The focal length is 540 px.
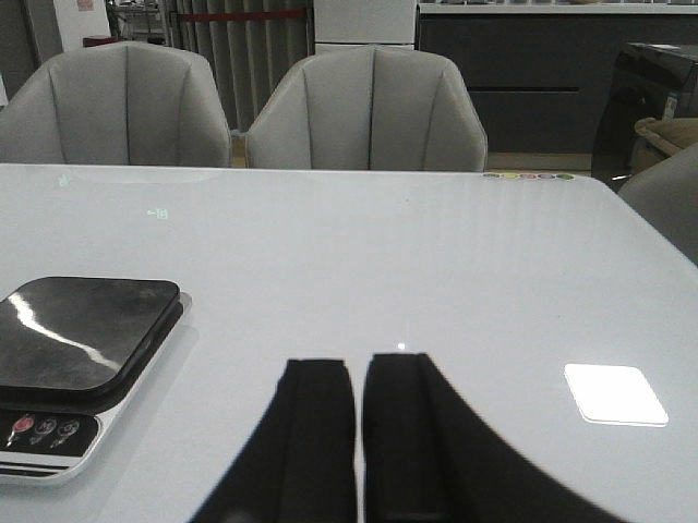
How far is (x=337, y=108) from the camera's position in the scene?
3.803ft

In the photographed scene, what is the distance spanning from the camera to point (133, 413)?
1.231 ft

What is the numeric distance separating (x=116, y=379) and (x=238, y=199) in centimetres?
43.9

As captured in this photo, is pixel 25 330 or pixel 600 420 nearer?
pixel 600 420

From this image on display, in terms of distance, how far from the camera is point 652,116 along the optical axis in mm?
1751

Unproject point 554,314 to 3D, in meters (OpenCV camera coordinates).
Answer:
(0.192, 0.060, 0.497)

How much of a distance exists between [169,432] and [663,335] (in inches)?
16.13

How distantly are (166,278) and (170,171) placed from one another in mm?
374

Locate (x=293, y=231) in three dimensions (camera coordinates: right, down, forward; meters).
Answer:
(-0.064, -0.021, 0.663)

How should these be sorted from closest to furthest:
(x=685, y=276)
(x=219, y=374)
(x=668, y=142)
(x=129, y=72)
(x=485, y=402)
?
(x=485, y=402)
(x=219, y=374)
(x=685, y=276)
(x=129, y=72)
(x=668, y=142)

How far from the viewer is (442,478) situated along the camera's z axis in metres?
0.085

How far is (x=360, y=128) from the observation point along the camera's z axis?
3.853 ft

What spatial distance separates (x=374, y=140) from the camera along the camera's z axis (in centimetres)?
117.8

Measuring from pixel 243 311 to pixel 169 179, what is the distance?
16.73 inches

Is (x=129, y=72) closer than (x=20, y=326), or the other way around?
(x=20, y=326)

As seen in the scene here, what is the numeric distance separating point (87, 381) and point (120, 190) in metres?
0.507

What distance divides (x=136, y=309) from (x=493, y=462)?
15.54 inches

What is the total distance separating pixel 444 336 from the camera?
46.4 cm

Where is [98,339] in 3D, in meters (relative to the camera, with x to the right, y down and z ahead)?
(-0.178, 0.065, 0.391)

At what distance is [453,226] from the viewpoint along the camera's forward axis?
683 millimetres

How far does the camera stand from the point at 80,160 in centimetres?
118.6

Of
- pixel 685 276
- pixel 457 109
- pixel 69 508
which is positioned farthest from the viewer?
pixel 457 109

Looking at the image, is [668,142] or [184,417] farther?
[668,142]
